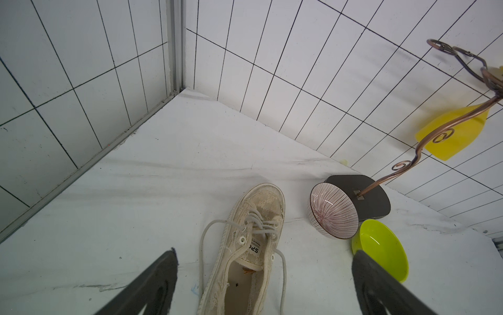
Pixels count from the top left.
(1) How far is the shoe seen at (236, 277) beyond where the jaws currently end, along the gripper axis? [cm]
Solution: Approx. 8.8cm.
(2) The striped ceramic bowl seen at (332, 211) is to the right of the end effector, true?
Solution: Yes.
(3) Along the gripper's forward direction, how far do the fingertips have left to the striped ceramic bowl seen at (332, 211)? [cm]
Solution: Approx. 24.5cm.
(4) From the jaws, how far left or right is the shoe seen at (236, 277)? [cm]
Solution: Left: 3.1cm.
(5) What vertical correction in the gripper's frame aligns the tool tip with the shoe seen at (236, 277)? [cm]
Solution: Down: 16.3cm.
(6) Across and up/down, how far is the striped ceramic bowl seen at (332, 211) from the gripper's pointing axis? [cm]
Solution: Right: 16.9cm, down: 19.6cm.
